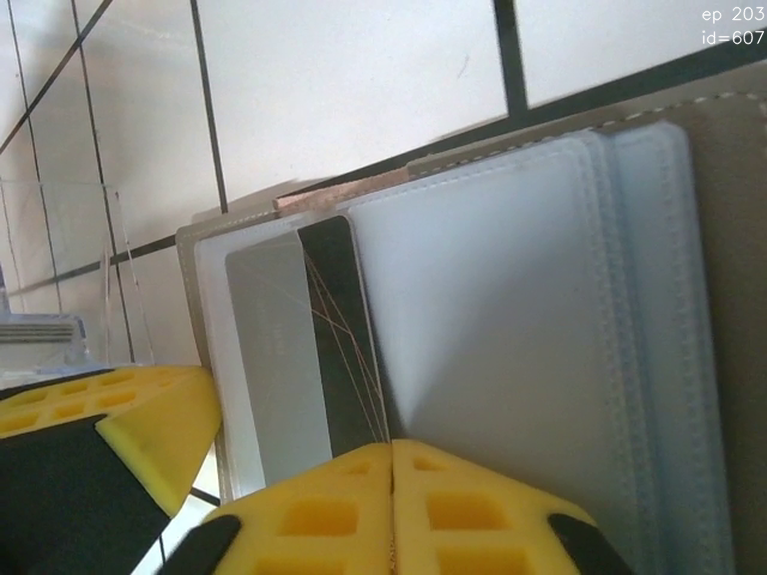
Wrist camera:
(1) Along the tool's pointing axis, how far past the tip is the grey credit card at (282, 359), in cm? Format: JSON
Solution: {"answer_cm": 3.1}
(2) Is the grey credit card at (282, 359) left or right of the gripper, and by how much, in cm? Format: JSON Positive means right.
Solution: {"right_cm": -2.8}
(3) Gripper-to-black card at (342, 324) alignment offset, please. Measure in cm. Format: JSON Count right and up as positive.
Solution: {"right_cm": -1.1, "up_cm": 2.1}
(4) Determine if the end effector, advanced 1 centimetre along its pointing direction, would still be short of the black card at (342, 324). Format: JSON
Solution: {"answer": true}
